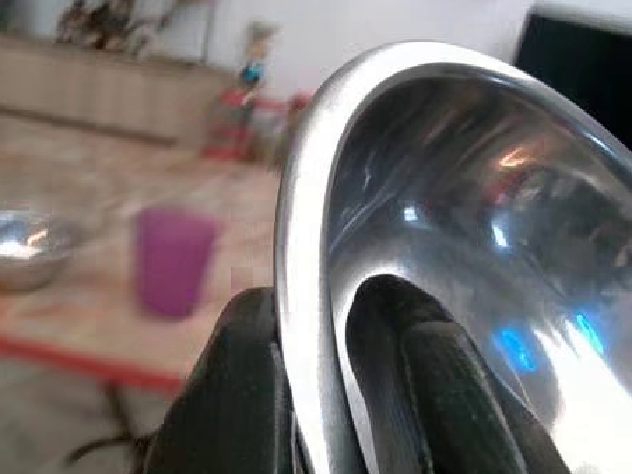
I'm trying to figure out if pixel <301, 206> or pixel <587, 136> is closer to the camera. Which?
pixel <301, 206>
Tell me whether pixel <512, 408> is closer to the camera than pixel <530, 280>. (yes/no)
Yes
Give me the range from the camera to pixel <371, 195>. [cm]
14.1
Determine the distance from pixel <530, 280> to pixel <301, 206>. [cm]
11.7
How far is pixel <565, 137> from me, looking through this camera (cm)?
16.8
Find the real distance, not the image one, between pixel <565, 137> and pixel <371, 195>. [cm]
6.6
